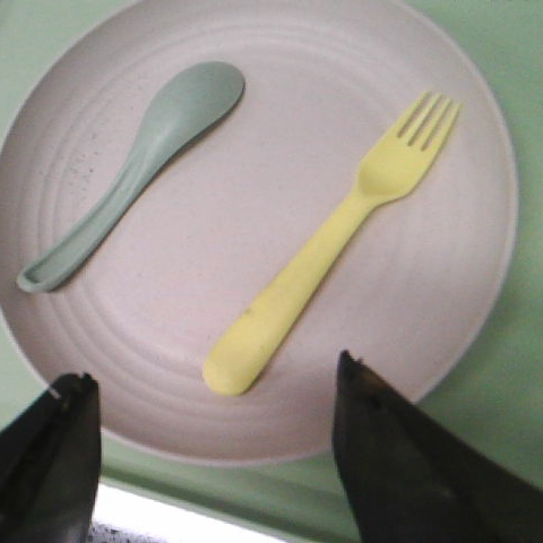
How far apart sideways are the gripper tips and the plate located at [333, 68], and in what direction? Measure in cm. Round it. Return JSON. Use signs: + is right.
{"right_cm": 6}
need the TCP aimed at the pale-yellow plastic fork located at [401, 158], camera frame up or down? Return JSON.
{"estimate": "up"}
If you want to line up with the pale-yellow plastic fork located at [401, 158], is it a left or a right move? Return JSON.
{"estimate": "right"}
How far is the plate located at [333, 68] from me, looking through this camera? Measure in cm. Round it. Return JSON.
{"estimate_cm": 27}
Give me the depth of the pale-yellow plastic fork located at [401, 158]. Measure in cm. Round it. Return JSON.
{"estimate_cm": 25}
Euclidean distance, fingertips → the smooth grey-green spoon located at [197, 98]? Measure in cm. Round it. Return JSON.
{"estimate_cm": 18}
